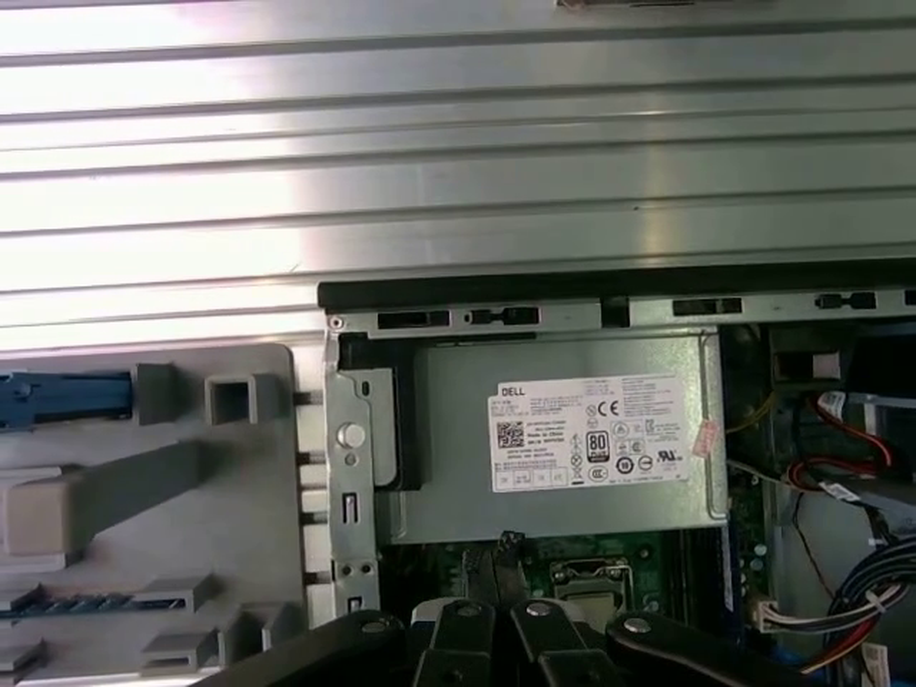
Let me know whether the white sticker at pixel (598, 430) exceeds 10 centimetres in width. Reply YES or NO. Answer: NO
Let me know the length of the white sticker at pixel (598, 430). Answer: 7.6 centimetres
